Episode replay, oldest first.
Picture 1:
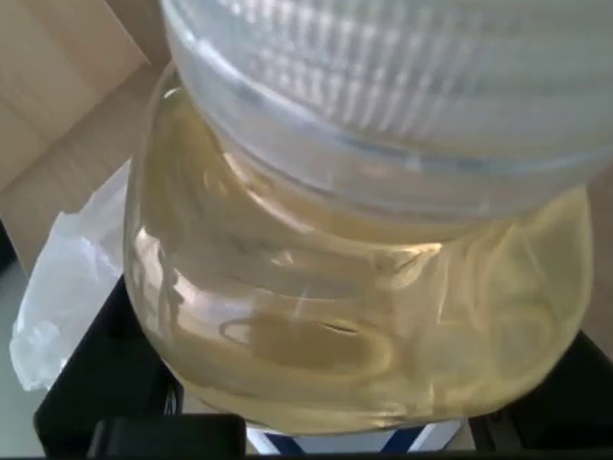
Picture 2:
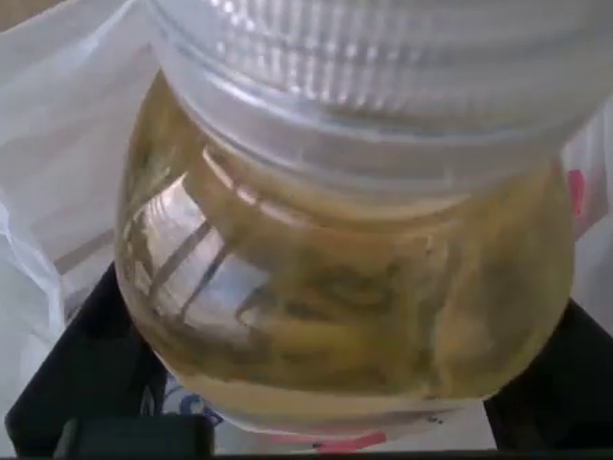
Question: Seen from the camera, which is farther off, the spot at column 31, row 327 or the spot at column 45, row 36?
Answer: the spot at column 45, row 36

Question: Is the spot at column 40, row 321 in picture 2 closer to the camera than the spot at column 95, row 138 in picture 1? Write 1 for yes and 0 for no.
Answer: 1

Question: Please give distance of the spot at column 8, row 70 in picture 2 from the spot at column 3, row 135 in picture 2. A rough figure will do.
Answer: ~0.03 m

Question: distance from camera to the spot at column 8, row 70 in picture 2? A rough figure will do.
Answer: ~0.16 m

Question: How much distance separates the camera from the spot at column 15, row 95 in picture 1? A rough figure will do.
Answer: ~0.61 m

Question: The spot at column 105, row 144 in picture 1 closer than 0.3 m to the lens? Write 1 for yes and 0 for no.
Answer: 0

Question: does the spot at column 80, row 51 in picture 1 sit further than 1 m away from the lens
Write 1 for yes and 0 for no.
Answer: 0

